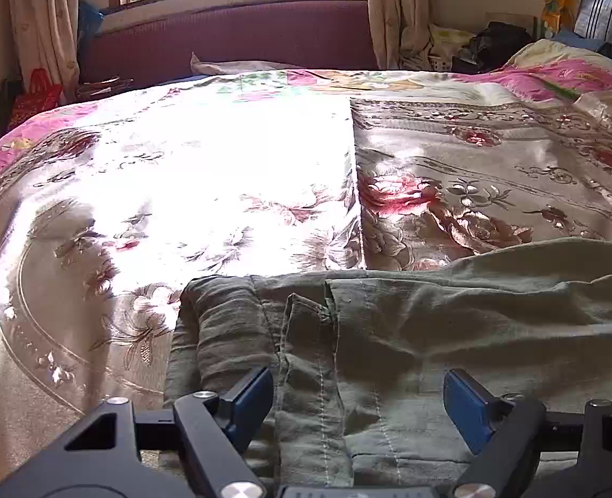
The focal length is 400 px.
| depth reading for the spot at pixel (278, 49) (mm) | 1911 |
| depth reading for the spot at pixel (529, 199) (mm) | 390 |
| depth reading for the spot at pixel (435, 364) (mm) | 194 |
